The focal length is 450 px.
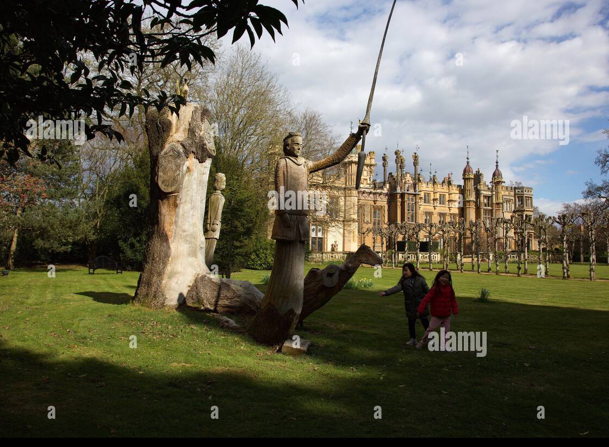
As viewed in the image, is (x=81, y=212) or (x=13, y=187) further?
(x=81, y=212)

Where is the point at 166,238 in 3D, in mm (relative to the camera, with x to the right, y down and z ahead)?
(-3307, 352, 10685)

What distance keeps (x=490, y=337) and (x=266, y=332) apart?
509 cm

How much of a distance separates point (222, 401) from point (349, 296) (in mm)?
11856

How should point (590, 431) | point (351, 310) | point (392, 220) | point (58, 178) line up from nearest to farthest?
1. point (590, 431)
2. point (351, 310)
3. point (58, 178)
4. point (392, 220)

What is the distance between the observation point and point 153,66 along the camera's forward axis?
1104 inches

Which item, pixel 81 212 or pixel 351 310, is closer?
pixel 351 310

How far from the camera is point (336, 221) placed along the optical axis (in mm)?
38491

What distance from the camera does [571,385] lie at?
641cm

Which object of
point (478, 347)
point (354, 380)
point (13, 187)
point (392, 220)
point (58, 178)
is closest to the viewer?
point (354, 380)

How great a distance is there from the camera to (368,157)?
62.3 m

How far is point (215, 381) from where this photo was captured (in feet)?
20.0

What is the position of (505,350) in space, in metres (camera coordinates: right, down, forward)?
(3.80, 2.40, 8.56)

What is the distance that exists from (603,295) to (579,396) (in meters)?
15.9

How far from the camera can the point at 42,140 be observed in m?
23.9

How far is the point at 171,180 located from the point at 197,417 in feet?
22.4

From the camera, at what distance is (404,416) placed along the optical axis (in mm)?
5080

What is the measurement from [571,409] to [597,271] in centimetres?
4322

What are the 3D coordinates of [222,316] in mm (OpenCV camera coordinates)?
(-1762, 2000, 9567)

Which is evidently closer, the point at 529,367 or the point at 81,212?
the point at 529,367

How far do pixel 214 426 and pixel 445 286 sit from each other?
5310 millimetres

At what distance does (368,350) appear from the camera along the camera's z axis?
327 inches

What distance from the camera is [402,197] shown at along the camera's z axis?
69.6 metres
